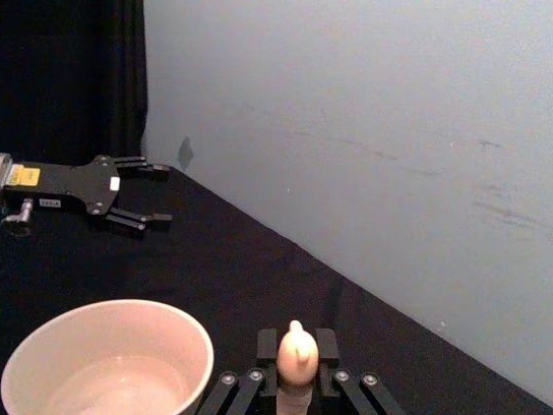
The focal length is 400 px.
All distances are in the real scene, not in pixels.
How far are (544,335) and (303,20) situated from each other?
1.542 feet

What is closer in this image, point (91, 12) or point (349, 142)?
point (349, 142)

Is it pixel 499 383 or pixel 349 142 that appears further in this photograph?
pixel 349 142

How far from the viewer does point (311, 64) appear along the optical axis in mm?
552

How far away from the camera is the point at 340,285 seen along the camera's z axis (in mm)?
524

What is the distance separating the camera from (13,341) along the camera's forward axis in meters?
0.366

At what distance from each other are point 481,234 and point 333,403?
1.104 feet

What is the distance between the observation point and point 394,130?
46.8 centimetres

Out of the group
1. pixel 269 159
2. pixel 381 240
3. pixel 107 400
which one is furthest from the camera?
pixel 269 159

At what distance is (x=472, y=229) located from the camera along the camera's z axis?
414mm

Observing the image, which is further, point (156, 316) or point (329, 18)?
point (329, 18)

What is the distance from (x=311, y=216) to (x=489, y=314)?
0.890 ft

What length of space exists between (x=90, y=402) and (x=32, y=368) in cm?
5.1

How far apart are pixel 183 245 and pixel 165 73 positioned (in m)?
0.479

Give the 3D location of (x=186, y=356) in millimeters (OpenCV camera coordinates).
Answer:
(-70, 116, 310)

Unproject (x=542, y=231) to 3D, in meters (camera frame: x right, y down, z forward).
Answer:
(0.244, 0.022, 0.364)

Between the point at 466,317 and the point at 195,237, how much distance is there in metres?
0.379

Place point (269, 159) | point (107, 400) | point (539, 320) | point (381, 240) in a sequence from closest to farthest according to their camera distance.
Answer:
1. point (107, 400)
2. point (539, 320)
3. point (381, 240)
4. point (269, 159)

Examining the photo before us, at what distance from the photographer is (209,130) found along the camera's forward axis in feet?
2.564

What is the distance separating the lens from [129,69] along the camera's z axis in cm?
93.3

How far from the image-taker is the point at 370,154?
50.0cm

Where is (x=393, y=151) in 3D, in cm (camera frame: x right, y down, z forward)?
(13.9, -6.7, 47.3)

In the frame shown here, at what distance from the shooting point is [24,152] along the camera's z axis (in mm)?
895
